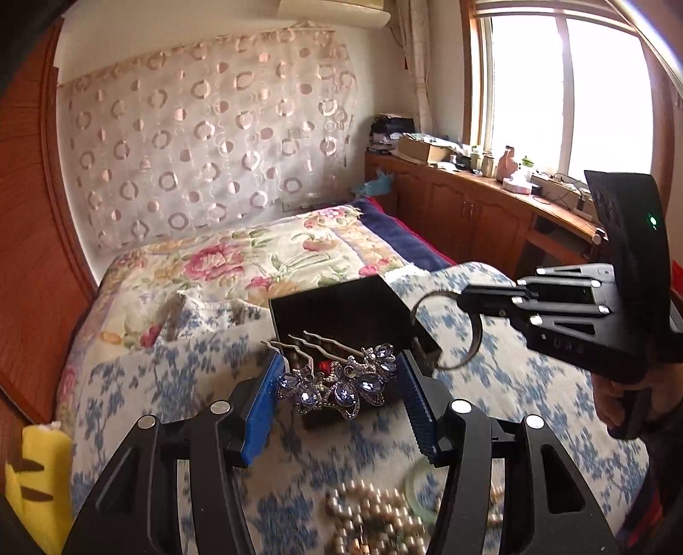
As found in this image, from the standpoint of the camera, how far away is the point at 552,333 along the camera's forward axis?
0.105m

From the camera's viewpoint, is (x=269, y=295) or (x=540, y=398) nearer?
(x=540, y=398)

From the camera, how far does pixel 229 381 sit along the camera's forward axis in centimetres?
24.6

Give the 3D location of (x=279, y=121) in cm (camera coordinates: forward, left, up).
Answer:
(161.7, 45.4, 125.2)

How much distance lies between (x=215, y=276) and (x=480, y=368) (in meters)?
0.934

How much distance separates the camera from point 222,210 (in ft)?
5.904

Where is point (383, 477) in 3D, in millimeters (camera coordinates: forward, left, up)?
(172, -35, -152)

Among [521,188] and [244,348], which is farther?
[521,188]

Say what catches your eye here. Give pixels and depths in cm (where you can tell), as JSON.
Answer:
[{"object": "silver bangle", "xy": [474, 337]}, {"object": "wooden cabinet", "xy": [465, 206], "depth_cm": 136.1}, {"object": "pale green bangle", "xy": [418, 495]}, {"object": "pearl necklace", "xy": [376, 512]}, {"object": "blue-jeweled hair comb", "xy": [342, 384], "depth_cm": 11.4}, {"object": "black jewelry box", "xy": [342, 307], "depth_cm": 29.7}]

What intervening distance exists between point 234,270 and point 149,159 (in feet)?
4.284

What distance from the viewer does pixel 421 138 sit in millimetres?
1524

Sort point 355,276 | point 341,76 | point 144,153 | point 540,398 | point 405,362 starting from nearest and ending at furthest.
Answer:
1. point 405,362
2. point 540,398
3. point 355,276
4. point 144,153
5. point 341,76

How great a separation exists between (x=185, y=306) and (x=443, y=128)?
2.104 metres

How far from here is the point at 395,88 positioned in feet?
5.854

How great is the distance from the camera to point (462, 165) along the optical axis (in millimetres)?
1510

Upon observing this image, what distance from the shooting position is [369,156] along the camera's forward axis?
2.011 m

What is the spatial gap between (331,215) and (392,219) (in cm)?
32.1

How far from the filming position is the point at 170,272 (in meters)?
0.957
